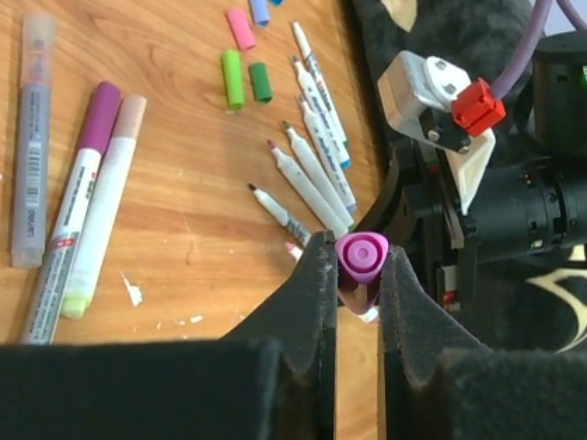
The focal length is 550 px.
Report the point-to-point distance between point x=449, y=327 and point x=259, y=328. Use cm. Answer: Approx. 3.0 centimeters.
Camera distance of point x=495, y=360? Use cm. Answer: Approx. 3.4 centimeters.
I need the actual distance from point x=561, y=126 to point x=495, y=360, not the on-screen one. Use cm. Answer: Approx. 29.3 centimeters.
